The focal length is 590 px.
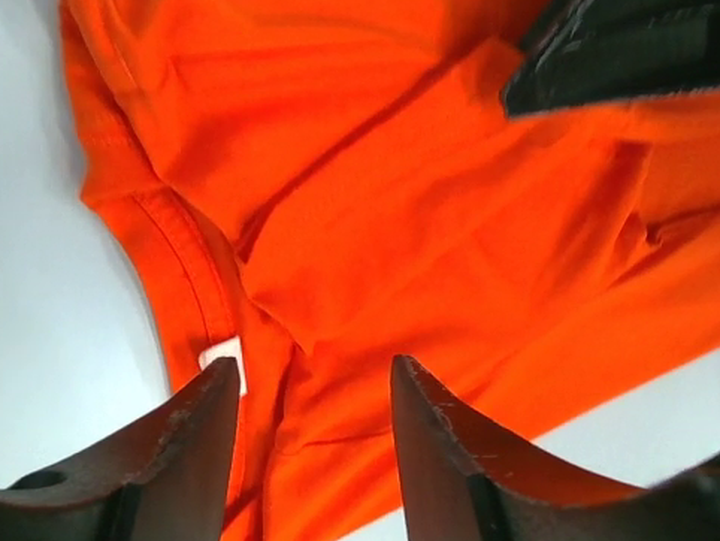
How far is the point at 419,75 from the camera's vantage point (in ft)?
0.758

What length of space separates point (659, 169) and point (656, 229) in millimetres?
33

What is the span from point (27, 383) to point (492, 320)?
0.670 feet

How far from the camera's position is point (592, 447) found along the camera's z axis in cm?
36.2

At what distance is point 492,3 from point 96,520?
0.782ft

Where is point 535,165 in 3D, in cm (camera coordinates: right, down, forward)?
(7.6, -4.6, 26.0)

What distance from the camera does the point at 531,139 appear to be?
25.5cm

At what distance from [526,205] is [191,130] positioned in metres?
0.155

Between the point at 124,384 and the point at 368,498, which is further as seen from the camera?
the point at 368,498

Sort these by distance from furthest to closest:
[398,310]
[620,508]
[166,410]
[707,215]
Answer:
[707,215]
[398,310]
[166,410]
[620,508]

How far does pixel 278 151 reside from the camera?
0.215 m

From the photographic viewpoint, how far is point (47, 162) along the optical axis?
0.194 meters

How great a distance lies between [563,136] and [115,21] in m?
0.182

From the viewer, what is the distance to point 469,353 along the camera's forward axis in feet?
0.935

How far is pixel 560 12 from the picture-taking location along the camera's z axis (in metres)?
0.213

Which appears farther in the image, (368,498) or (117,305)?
(368,498)

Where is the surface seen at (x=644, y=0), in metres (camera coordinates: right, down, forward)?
(0.093, -0.089, 0.202)

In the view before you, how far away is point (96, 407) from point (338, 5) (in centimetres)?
17.7

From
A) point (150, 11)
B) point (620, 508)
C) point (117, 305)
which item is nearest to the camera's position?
point (620, 508)

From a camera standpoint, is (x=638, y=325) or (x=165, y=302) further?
(x=638, y=325)

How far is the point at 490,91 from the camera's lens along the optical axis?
23.6cm

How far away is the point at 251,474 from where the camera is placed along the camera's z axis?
0.822 ft

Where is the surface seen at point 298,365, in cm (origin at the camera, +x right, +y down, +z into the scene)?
(-2.7, 4.0, 24.5)
